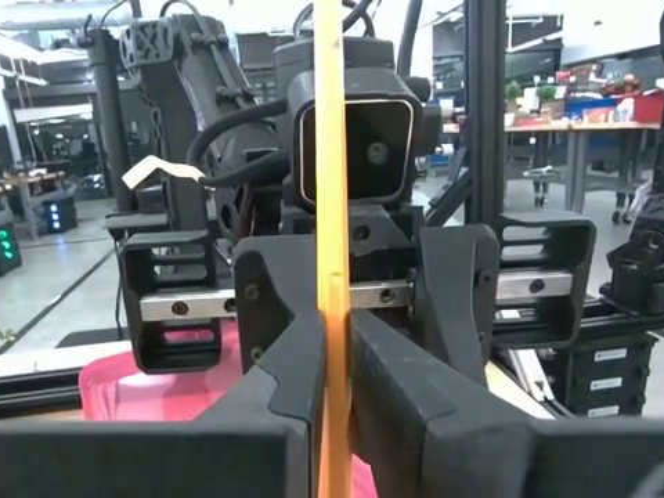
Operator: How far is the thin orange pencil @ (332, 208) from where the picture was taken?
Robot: 101 millimeters
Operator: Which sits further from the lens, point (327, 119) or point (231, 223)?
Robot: point (231, 223)
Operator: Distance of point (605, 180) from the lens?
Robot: 4050 millimeters
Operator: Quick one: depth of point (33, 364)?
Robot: 600 millimeters
